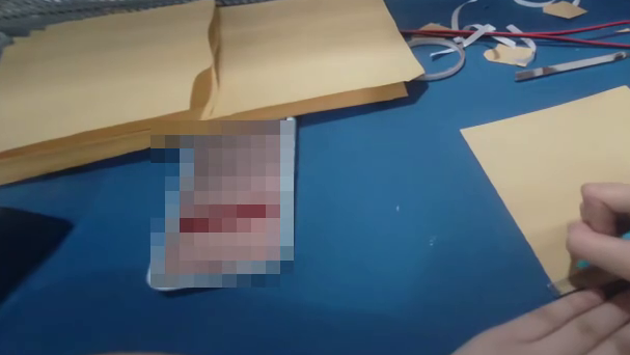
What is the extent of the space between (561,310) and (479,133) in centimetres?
16.8

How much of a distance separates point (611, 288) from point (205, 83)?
0.411m

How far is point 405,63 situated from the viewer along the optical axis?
0.314 m

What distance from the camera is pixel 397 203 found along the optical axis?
25.8 cm

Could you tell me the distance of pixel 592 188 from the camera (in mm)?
148

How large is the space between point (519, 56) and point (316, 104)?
0.219m

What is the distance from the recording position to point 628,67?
9.00 inches

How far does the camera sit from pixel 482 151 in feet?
0.811

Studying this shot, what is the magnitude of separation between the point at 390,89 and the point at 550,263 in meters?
0.229

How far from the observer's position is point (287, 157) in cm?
30.7

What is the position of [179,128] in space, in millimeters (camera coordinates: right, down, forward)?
(-104, -58, 338)

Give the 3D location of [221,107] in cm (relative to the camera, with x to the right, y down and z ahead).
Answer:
(-8.3, -8.9, 36.2)

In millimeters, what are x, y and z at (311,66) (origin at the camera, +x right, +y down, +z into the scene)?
(-8, -152, 358)

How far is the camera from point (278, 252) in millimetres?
279

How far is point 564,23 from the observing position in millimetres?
289

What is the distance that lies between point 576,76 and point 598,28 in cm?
11.3

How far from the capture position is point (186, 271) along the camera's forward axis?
1.009 ft
